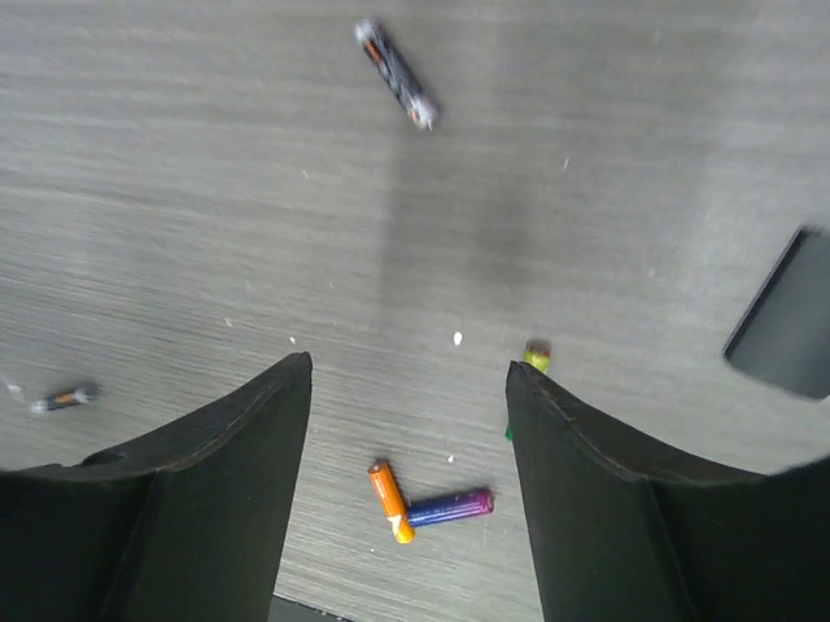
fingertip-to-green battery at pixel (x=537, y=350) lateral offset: 2.1 inches to the right
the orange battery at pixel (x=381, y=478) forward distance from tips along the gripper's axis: 0.5 inches
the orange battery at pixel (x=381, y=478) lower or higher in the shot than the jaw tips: lower
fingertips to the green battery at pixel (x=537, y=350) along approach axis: 1.7 inches
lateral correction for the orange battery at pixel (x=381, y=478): 0.6 inches to the left
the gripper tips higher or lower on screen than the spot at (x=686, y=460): higher
